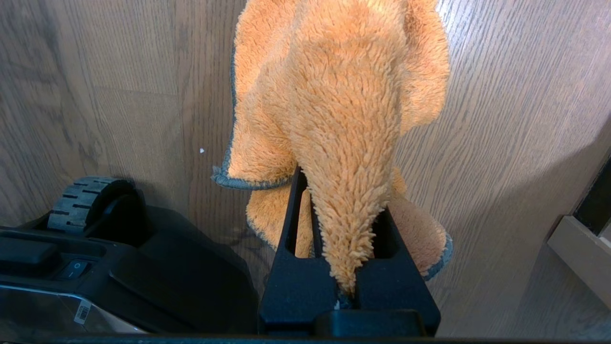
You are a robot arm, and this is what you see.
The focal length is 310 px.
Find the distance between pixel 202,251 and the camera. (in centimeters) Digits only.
50.6
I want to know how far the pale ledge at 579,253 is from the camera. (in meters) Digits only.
0.436
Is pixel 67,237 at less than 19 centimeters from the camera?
no
